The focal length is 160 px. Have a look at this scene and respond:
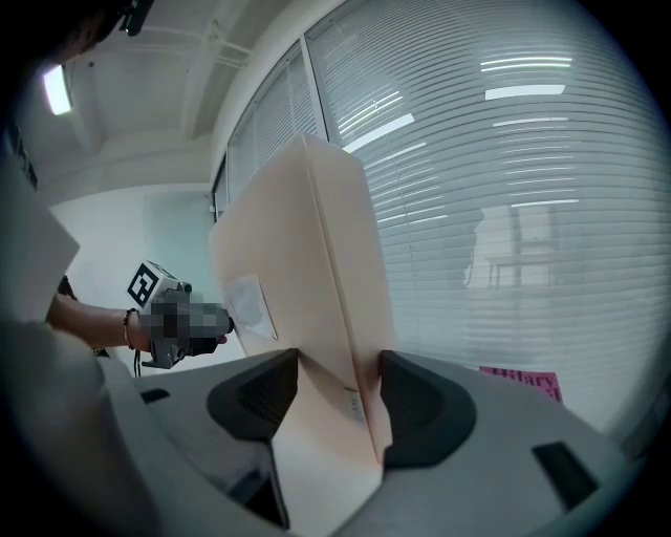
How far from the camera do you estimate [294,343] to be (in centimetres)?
9.5

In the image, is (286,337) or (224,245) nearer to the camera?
(286,337)

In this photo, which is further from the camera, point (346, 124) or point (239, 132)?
point (239, 132)

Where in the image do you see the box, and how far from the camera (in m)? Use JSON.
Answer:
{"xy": [305, 262], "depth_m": 0.075}

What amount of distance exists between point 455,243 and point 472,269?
0.061 metres

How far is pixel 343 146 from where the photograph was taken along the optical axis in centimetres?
39.0

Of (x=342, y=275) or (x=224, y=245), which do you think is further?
(x=224, y=245)

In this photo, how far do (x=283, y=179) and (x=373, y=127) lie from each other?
42.2 cm

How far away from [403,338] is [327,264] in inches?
16.14

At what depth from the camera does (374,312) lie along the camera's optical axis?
8.6cm

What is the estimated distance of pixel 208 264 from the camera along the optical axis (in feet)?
5.318

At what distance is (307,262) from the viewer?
74 millimetres

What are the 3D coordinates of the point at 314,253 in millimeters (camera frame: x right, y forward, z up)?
(-10, 71, 7)

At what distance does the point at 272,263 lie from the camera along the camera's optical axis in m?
0.092

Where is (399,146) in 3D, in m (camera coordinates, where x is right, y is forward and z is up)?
(0.147, 0.300, 0.284)

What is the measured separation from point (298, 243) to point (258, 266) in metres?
0.043

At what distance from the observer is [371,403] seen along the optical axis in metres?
0.073

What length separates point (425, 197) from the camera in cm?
29.6
